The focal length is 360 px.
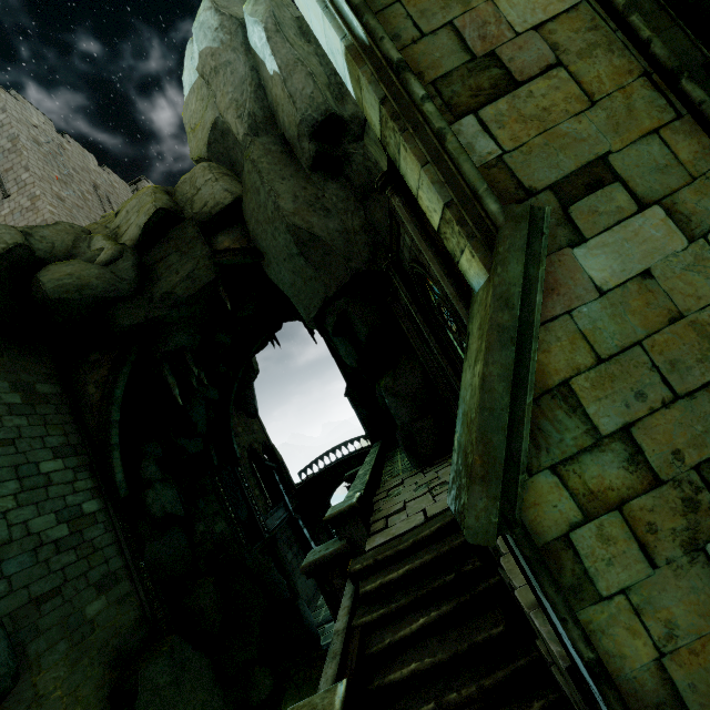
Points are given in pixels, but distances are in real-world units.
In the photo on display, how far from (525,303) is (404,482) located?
1080 centimetres

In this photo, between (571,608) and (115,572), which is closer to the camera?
(571,608)

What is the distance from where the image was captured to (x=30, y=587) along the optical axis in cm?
999

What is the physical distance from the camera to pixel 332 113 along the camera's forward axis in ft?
38.3

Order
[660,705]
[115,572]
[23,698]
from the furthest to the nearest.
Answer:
[115,572], [23,698], [660,705]

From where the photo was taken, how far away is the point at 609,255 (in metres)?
2.46

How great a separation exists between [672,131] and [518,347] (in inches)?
76.2

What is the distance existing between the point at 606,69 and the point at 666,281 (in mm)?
1674

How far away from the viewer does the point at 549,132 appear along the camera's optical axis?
8.65 ft

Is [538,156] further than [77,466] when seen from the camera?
No

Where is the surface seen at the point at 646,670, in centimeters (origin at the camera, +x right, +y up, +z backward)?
(173, -187, -211)

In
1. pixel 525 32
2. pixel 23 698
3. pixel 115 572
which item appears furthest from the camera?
pixel 115 572

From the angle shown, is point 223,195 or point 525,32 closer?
point 525,32

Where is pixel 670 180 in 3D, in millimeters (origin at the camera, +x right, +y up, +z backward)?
(2214, 1226, -2490)

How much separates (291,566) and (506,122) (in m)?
28.1

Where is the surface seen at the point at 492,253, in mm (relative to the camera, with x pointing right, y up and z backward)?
(1015, 752, -2631)

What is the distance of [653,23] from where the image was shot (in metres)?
2.62

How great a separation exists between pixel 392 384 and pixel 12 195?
20846 mm

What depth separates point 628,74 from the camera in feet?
8.64

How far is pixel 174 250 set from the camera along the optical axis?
47.9 feet

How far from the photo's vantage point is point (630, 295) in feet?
7.91

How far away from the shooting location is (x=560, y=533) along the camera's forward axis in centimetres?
226

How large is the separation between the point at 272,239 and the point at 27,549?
40.4ft
